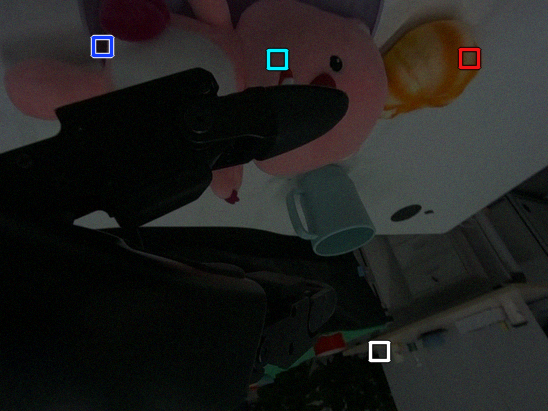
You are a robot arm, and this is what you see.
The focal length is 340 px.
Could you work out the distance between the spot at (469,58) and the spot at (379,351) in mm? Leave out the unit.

2454

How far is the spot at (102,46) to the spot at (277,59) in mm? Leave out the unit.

115

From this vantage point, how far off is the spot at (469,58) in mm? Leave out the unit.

273

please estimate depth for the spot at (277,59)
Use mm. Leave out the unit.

188

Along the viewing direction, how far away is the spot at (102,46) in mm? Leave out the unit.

212

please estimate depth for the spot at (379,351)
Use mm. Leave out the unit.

2372

